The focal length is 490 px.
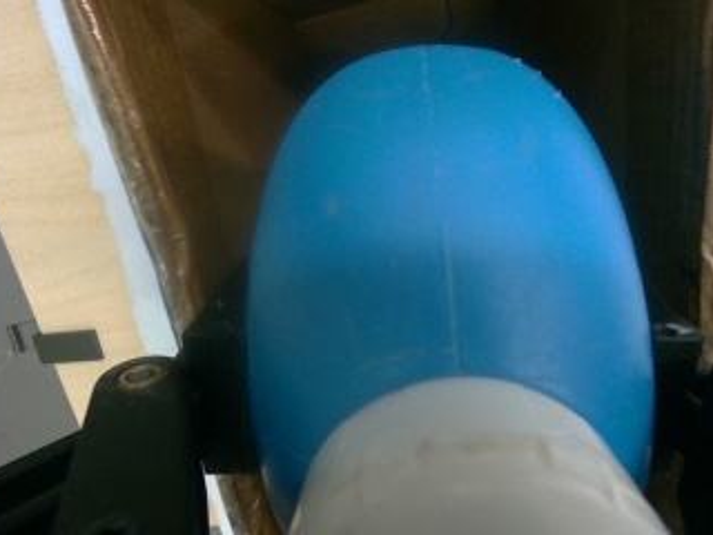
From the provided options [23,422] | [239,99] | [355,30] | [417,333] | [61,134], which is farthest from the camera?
[23,422]

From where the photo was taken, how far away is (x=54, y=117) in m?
0.27

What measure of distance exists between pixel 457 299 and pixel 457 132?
0.079ft

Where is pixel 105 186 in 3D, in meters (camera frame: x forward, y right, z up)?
(0.269, -0.137, 0.045)

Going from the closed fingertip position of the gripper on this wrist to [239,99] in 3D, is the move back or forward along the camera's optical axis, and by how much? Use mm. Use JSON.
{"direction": "forward", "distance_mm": 20}

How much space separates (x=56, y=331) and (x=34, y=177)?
0.10m

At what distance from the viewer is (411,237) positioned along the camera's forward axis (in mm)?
64

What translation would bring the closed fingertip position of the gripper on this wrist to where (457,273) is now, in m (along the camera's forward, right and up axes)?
(-0.051, 0.000, 0.007)

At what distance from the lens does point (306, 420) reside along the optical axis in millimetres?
64

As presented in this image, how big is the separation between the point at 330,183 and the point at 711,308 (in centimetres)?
5.9

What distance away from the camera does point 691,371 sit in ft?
0.22

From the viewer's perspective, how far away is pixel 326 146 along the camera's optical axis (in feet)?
0.24

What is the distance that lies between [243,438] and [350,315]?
1.16 inches

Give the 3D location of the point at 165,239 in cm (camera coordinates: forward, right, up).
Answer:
(9.1, -3.5, 0.5)

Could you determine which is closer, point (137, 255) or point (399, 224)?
point (399, 224)

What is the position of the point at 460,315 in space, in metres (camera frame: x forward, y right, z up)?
(0.061, 0.013, -0.006)

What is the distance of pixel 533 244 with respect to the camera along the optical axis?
0.06m

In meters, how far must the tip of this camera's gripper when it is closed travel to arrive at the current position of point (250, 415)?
0.05

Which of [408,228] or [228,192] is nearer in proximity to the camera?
[408,228]

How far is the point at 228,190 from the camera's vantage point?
0.366 feet

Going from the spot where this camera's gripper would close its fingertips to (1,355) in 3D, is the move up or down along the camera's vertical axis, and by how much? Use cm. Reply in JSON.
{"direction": "down", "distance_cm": 19.3}

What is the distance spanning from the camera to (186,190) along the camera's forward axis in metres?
0.10

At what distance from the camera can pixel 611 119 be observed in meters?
0.10

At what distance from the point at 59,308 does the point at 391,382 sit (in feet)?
1.03

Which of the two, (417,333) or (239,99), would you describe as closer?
(417,333)

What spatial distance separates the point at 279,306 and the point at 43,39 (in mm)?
275

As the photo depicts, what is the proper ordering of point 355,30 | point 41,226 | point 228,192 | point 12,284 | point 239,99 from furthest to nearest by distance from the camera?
point 12,284
point 41,226
point 355,30
point 239,99
point 228,192
